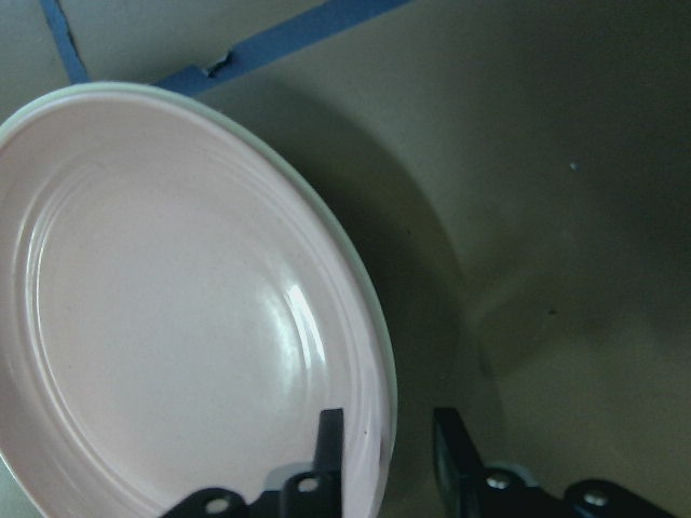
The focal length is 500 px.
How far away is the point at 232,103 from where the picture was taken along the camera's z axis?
178 millimetres

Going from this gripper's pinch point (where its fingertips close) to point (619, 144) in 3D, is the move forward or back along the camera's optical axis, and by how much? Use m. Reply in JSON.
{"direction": "back", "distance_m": 0.020}

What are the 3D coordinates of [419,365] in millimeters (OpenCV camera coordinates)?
(26, 38, 182)

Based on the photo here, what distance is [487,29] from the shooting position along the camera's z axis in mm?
144

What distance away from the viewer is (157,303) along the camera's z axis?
20.5 centimetres

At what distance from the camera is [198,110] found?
0.497 feet

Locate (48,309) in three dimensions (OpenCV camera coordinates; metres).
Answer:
(-0.136, 0.022, 0.226)

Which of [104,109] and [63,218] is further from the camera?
[63,218]

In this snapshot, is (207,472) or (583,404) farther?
(207,472)

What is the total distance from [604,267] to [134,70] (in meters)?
0.178

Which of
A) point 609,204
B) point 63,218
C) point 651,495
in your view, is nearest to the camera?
point 609,204

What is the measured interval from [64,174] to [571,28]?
0.596 ft

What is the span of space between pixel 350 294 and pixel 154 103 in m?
0.085

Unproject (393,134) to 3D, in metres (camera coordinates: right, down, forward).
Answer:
(0.015, -0.041, 0.162)

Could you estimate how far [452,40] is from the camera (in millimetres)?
148

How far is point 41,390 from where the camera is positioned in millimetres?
234

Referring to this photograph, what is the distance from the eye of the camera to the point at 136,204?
0.632 feet

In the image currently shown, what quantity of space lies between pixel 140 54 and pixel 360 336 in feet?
0.432

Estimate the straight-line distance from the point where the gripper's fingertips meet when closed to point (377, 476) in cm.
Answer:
1.2

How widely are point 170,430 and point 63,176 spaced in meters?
0.116

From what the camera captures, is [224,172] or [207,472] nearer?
[224,172]

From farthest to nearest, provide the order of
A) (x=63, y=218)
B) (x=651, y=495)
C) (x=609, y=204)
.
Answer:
(x=63, y=218) > (x=651, y=495) > (x=609, y=204)

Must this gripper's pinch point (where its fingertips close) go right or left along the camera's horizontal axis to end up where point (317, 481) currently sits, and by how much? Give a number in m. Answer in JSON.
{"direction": "left", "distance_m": 0.019}

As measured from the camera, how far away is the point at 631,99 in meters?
0.137

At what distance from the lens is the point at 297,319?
18.3cm

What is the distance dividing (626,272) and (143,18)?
0.607 ft

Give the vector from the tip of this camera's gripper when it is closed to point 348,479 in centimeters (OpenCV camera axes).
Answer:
(-1.2, 2.0, 1.8)
